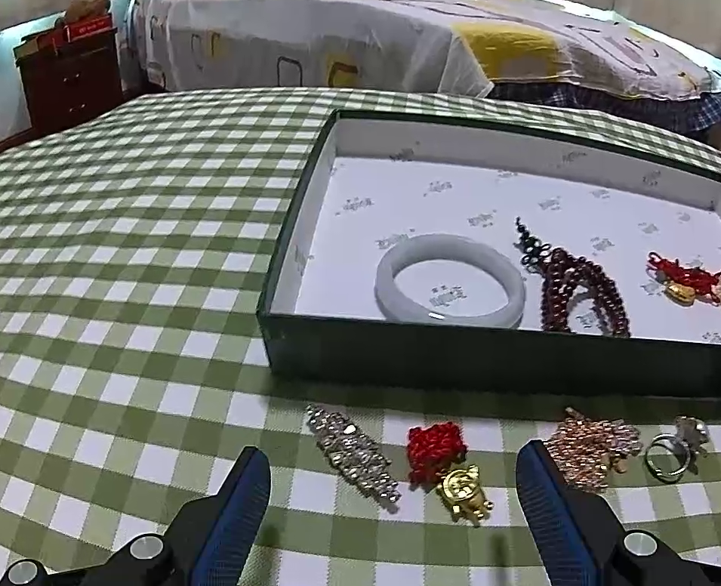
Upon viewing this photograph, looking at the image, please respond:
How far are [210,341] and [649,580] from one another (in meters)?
0.178

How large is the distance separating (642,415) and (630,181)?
0.227 meters

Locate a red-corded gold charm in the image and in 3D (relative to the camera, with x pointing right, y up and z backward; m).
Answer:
(687,278), at (0.189, 0.013, -0.222)

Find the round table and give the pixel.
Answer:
(49,323)

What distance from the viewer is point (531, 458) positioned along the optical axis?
10.2 centimetres

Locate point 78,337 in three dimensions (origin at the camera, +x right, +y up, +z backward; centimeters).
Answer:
(-13.4, -1.8, -19.0)

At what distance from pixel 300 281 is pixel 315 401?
67 mm

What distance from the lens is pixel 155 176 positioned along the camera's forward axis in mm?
311

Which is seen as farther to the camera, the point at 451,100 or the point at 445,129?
the point at 451,100

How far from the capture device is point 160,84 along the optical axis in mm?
1581

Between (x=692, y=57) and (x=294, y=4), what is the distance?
1.460 metres

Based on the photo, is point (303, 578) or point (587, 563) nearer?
point (587, 563)

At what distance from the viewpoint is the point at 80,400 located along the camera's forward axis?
0.537 ft

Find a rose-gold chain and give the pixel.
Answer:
(596, 448)

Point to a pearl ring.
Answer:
[676, 451]

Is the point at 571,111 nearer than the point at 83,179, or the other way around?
the point at 83,179

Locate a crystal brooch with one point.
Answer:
(355, 455)

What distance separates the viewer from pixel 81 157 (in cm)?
35.7

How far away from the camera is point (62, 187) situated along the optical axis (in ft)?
1.024

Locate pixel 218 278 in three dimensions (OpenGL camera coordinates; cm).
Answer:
(-7.0, 0.8, -22.2)

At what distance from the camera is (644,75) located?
853 millimetres

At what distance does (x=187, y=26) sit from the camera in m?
1.199

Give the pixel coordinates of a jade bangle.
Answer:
(449,289)
